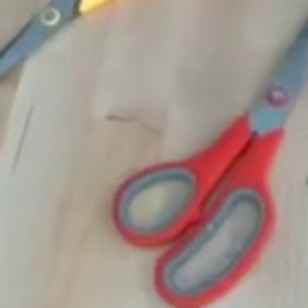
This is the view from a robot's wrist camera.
pixel (165,114) depth value: 36.1 cm
pixel (120,243) depth estimate: 34.2 cm
lens-to-pixel (27,156) distance: 36.4 cm
distance pixel (201,201) to pixel (96,185): 5.8 cm
camera range to pixel (15,47): 38.4 cm
pixel (96,185) z-depth: 35.3 cm
depth to pixel (201,201): 33.5 cm
